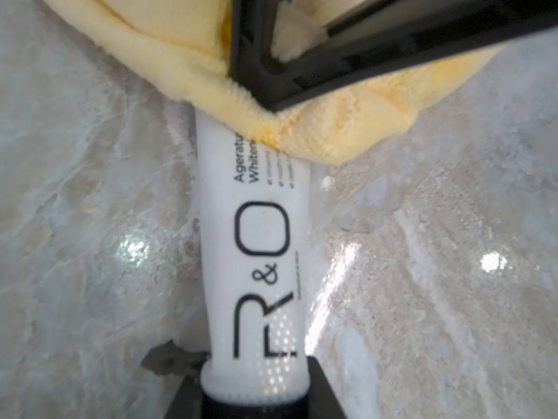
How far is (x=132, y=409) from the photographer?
0.310 feet

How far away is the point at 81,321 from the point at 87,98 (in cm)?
6.6

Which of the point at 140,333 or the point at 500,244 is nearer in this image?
the point at 140,333

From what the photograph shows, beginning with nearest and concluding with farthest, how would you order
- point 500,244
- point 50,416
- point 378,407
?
point 50,416 < point 378,407 < point 500,244

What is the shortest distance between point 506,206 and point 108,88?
6.48 inches

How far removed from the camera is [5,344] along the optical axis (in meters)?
0.087

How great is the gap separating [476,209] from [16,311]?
16.7 cm

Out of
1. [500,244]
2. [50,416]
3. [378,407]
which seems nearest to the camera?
[50,416]

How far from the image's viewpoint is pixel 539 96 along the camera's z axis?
6.33 inches

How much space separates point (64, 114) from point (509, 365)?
0.181 metres

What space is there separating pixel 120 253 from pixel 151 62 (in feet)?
0.180

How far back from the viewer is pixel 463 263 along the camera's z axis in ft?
0.441

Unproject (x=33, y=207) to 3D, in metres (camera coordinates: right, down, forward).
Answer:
(-0.075, -0.001, 0.093)

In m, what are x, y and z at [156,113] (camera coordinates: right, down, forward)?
(-0.043, -0.031, 0.107)

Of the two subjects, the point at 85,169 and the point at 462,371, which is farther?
the point at 462,371

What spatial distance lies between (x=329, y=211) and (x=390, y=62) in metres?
0.063

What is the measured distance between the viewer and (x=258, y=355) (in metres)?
0.077

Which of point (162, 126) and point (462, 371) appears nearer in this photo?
point (162, 126)

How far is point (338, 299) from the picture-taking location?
0.384 ft

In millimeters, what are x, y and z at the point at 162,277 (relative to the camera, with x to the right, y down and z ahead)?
(-37, 20, 101)

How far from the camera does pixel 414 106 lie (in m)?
0.107

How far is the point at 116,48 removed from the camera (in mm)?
88

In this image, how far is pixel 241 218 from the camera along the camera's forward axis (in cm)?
8.4
